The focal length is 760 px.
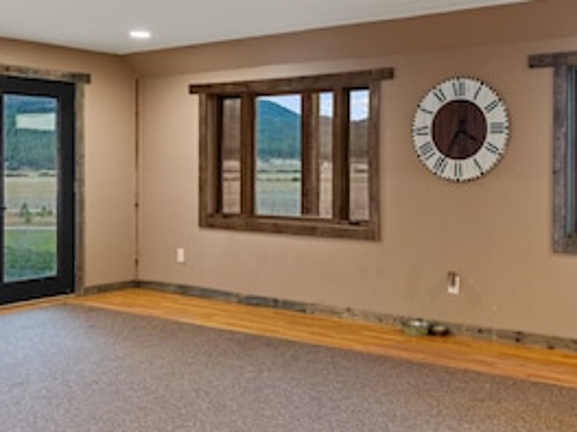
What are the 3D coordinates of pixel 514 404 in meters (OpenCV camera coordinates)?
(1.20, 0.99, 4.07)

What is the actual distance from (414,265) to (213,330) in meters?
1.65

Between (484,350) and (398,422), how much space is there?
70.0 inches

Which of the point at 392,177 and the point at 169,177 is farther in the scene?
the point at 169,177

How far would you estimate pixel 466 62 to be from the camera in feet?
18.5

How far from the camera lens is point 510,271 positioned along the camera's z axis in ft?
18.2

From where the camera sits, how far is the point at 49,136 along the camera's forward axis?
713 cm

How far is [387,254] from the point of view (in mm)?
6188

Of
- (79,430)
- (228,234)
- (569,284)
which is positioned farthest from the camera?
(228,234)

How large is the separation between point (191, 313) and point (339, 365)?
212cm

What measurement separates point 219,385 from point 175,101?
377cm

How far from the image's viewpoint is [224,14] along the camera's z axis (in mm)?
5451

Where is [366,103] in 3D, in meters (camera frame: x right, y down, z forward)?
(0.67, -0.98, 6.44)

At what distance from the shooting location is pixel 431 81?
583cm

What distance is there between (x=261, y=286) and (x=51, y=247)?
202cm

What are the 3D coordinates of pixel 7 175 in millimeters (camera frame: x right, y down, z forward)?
(-2491, -372, 6772)

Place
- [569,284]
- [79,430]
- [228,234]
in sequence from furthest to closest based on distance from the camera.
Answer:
[228,234] > [569,284] > [79,430]

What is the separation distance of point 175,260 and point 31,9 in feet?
10.00

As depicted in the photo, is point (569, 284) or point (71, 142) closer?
point (569, 284)

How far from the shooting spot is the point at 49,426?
12.2ft

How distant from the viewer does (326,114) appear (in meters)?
6.69

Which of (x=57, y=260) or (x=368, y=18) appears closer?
(x=368, y=18)

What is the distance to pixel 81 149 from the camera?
287 inches
